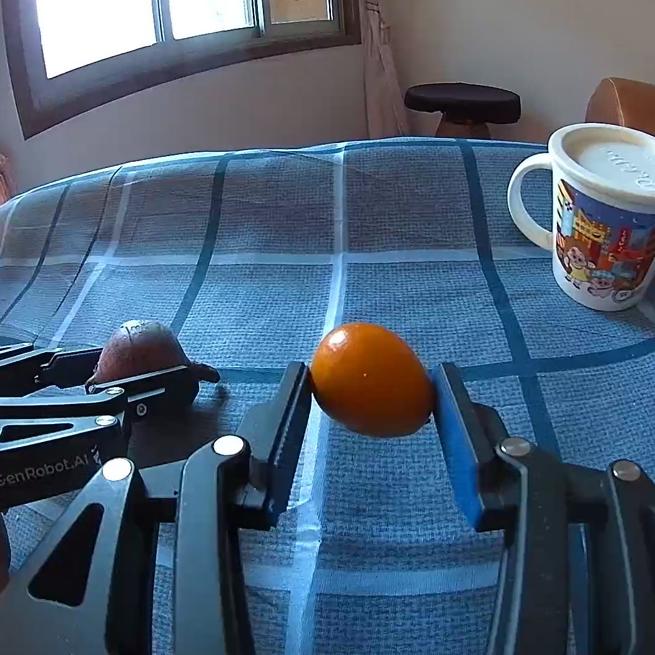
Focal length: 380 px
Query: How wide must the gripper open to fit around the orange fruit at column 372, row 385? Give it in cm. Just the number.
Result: 4.0
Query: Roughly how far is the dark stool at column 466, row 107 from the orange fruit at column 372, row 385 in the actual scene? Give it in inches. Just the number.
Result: 73.3
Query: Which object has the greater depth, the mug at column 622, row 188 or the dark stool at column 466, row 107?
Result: dark stool
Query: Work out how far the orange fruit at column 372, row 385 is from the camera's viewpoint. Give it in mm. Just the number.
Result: 107
